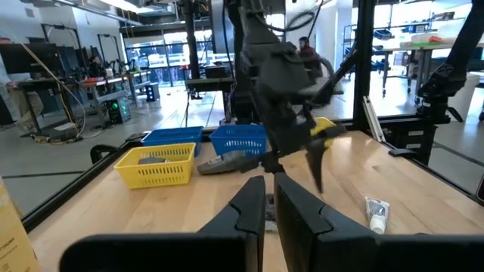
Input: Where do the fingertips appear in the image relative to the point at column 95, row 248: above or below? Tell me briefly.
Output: In the image, the fingertips are above the point at column 95, row 248.
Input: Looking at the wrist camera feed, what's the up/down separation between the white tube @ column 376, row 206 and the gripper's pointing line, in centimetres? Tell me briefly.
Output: A correction of 17.1 centimeters down.
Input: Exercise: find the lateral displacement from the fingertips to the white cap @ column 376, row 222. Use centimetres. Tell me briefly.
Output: Close to 17.0 centimeters right.
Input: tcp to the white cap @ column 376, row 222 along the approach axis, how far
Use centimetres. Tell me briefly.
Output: 17.6 centimeters along the approach axis.
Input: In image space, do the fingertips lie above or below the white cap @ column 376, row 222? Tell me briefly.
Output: In the photo, the fingertips are above the white cap @ column 376, row 222.
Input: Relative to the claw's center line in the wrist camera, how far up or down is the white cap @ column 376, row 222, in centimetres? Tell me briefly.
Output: That's 16.4 centimeters down, gripper frame.
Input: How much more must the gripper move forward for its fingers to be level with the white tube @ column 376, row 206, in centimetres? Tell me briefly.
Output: Still 22.2 centimeters.
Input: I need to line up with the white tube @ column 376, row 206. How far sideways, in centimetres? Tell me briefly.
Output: Looks like 19.5 centimeters right.
